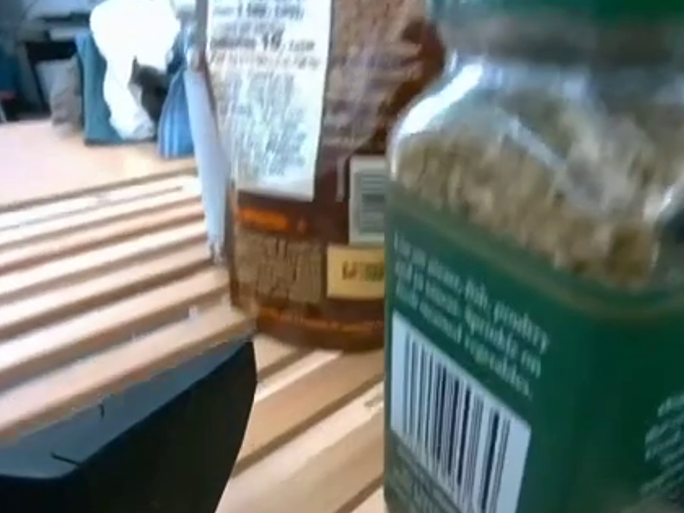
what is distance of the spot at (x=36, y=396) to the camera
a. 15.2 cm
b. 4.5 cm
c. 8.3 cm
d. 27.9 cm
a
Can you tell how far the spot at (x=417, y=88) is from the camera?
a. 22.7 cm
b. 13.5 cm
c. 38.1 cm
b
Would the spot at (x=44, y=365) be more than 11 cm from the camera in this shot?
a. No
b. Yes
b
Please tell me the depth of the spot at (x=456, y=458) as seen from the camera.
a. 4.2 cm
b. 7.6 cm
b
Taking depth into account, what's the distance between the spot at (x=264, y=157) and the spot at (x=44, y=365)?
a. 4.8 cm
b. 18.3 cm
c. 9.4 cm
c
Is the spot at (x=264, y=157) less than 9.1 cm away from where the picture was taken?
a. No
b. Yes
a
